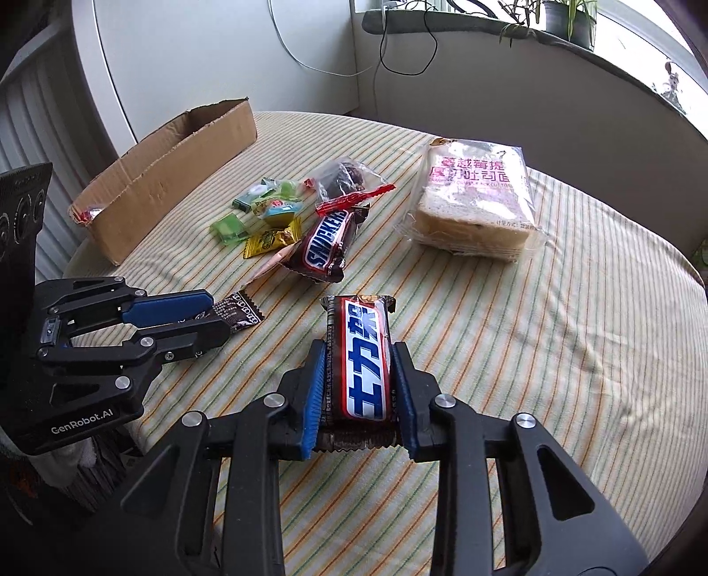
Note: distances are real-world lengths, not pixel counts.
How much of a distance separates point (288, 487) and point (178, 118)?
48.8cm

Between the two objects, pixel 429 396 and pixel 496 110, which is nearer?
pixel 429 396

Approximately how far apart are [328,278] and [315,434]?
96 millimetres

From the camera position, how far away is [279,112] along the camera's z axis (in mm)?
384

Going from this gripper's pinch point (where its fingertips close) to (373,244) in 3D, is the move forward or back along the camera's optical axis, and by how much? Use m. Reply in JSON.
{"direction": "forward", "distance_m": 0.056}

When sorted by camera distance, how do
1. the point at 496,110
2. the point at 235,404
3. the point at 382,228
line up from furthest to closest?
the point at 496,110
the point at 382,228
the point at 235,404

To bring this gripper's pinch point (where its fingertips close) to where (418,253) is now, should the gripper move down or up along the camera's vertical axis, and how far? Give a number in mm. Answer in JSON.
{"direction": "up", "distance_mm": 54}

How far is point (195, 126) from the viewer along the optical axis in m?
0.34

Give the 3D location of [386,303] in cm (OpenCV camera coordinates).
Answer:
(1.5, 1.1, 13.1)

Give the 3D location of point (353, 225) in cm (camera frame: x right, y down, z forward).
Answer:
(-0.2, -3.8, 18.7)

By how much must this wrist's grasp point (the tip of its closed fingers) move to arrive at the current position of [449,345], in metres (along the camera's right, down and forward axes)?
(0.049, -0.002, 0.007)

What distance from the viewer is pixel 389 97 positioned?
0.61m

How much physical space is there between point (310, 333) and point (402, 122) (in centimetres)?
69.5

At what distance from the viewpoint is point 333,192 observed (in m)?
0.18

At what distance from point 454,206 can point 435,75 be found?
0.57m

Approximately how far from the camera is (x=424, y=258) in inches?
6.88

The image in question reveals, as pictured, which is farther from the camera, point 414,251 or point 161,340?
point 414,251

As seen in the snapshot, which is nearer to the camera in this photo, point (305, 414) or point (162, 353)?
point (305, 414)

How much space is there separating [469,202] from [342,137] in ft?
0.65

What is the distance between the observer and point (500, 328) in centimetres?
13.9

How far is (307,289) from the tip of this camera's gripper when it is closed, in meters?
0.06

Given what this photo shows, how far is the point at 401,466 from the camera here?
101 millimetres

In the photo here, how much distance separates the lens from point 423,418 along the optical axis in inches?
2.80

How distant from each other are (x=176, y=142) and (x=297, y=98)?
0.32 metres

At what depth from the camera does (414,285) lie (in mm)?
162

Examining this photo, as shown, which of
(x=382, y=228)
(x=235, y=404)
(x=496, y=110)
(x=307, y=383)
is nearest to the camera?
(x=307, y=383)

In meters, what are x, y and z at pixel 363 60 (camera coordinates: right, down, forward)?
(0.023, -0.595, 0.562)
